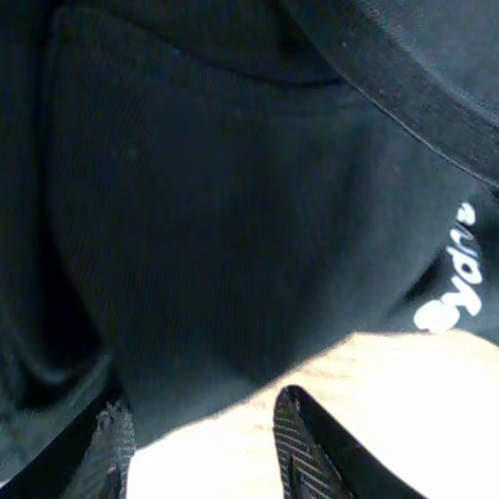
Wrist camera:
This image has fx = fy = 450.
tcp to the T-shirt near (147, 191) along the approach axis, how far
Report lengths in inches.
Something like 1.0 inches.
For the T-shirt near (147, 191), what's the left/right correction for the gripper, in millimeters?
Just about 12 millimeters left.
